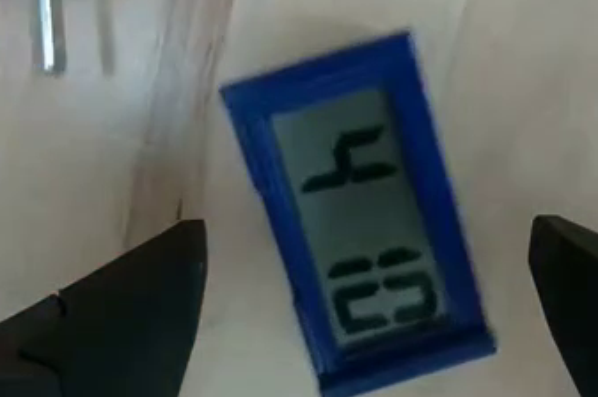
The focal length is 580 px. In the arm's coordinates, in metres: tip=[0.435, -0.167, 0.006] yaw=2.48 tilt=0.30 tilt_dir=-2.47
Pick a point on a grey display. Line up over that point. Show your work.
Grey display: at (354, 194)
Going straight down, the gripper lands at: (379, 240)
Error right in the image: about -0.006 m
Error up in the image: about 0.009 m
Image right, in the arm's axes = (cos(yaw), sin(yaw)) = (cos(2.48), sin(2.48)) = (-0.789, 0.614)
Image up, in the arm's axes = (-sin(yaw), cos(yaw)) = (-0.614, -0.789)
Move = error right * image right + error up * image up = -0.006 * (-0.789, 0.614) + 0.009 * (-0.614, -0.789) = (-0.001, -0.011) m
New position = tip + move = (0.435, -0.167) + (-0.001, -0.011) = (0.434, -0.178) m
Distance to move = sqrt((-0.001)^2 + (-0.011)^2) = 0.011 m
Lined up before moving (within 0.02 m)? 0.011 < 0.02, so yes
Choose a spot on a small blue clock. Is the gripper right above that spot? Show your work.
Small blue clock: at (334, 126)
Going straight down, the gripper lands at: (379, 240)
Error right in the image: about -0.009 m
Error up in the image: about 0.022 m
Image right, in the arm's axes = (cos(yaw), sin(yaw)) = (cos(2.48), sin(2.48)) = (-0.789, 0.614)
Image up, in the arm's axes = (-sin(yaw), cos(yaw)) = (-0.614, -0.789)
Move = error right * image right + error up * image up = -0.009 * (-0.789, 0.614) + 0.022 * (-0.614, -0.789) = (-0.006, -0.023) m
New position = tip + move = (0.435, -0.167) + (-0.006, -0.023) = (0.429, -0.190) m
Distance to move = sqrt((-0.006)^2 + (-0.023)^2) = 0.024 m
Lined up (within 0.02 m)? 0.024 >= 0.02, so no
